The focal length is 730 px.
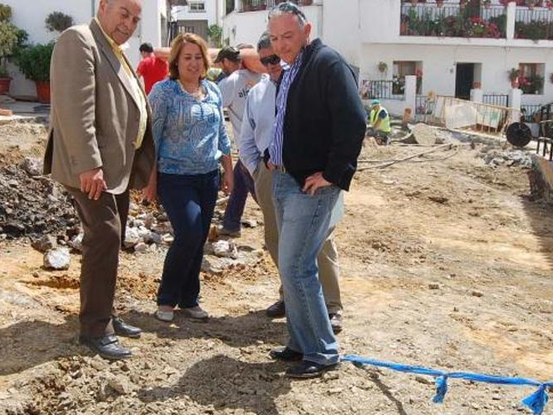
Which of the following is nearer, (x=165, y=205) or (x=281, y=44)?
(x=281, y=44)

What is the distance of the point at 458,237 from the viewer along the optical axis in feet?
29.5

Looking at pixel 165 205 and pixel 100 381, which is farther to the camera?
pixel 165 205

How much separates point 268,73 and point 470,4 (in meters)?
26.7

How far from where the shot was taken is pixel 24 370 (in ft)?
12.2

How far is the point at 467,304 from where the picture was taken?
6.08 meters

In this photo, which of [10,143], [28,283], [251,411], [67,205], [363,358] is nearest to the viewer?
[251,411]

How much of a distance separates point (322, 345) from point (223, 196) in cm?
527

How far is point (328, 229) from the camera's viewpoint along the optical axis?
13.3 feet

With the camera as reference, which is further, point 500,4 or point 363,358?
point 500,4

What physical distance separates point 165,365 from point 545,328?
3114 millimetres

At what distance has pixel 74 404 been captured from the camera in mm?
3556

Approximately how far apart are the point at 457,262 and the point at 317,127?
14.4ft

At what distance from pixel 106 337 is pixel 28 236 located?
314 centimetres

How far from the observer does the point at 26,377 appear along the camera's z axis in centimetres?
366

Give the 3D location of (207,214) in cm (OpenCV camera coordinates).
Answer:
(-45, 4, 479)

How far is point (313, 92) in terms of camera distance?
3668mm

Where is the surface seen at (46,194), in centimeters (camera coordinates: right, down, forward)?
(-241, -14, 763)

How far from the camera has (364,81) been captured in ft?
93.0

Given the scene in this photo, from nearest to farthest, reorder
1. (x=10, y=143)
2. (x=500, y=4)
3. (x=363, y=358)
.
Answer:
(x=363, y=358)
(x=10, y=143)
(x=500, y=4)

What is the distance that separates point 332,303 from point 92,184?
6.14 ft

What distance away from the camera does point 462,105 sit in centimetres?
2315

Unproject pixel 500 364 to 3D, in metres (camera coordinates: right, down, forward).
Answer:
(1.42, 0.99, 4.69)
